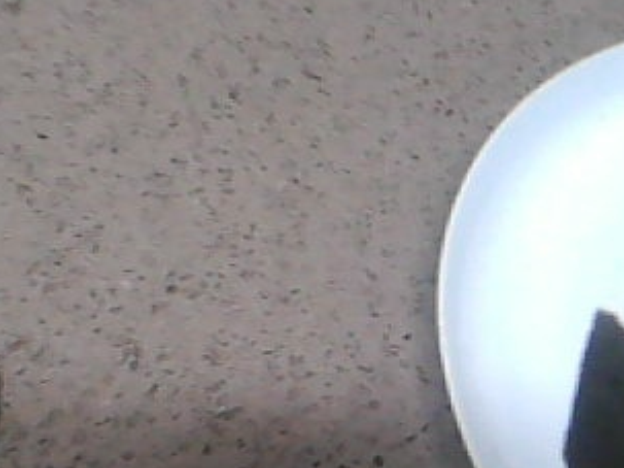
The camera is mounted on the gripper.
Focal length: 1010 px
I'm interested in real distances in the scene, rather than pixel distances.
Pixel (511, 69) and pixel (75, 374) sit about 15.5 cm from each other.
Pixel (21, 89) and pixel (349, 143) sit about 9.6 cm from each other.
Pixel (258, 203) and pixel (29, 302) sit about 6.6 cm from each other.
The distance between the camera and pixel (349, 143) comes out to 28.8 cm.
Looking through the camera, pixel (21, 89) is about 29.0 cm away.
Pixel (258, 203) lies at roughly 27.7 cm from the camera.
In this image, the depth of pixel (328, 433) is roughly 24.9 cm.
